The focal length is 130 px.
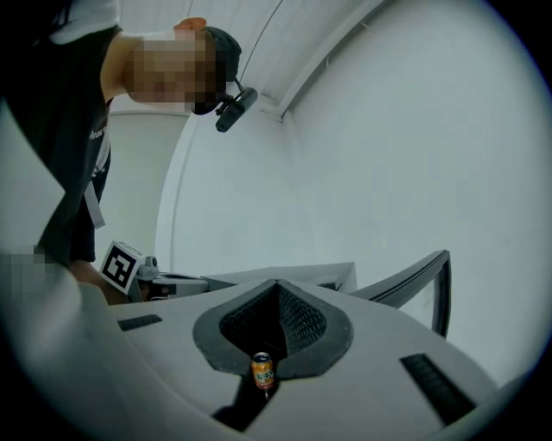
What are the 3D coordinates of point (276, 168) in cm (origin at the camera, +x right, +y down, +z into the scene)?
(-1.0, -46.4, 115.9)

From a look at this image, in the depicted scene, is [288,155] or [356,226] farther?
[288,155]

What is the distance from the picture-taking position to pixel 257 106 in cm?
128.6

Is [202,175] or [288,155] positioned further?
[288,155]

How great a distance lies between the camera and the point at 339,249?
0.805 metres

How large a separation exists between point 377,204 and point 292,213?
2.088 ft

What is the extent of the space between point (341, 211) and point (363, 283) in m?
0.474

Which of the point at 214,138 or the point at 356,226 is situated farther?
the point at 214,138

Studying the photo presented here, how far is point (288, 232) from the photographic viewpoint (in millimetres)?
1015

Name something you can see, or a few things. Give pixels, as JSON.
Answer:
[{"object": "small orange drink can", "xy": [261, 370]}]

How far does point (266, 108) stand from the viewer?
133.3 centimetres

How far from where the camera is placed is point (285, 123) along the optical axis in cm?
138.0

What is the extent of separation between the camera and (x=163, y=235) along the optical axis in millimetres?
606

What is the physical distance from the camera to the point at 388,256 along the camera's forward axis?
545 millimetres

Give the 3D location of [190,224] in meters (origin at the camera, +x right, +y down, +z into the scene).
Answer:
(-0.530, 0.036, 0.705)

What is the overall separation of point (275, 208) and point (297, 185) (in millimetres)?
334

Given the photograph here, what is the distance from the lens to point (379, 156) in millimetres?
599

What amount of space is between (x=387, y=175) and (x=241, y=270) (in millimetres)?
1017
